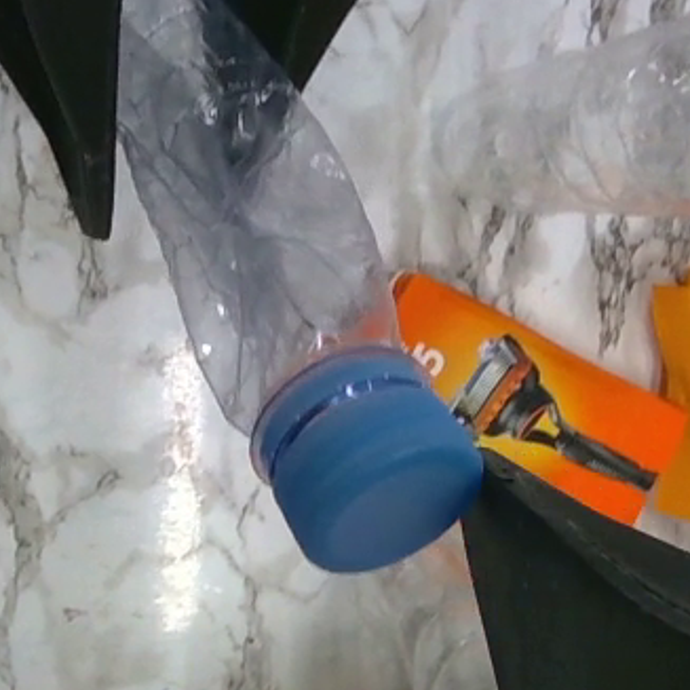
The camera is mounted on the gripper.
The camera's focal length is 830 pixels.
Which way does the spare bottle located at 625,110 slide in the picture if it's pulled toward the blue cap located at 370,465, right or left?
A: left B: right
A
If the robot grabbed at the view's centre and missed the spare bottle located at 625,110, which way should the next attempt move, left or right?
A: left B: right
B
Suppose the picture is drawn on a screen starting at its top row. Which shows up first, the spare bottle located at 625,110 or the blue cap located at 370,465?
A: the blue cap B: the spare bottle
B
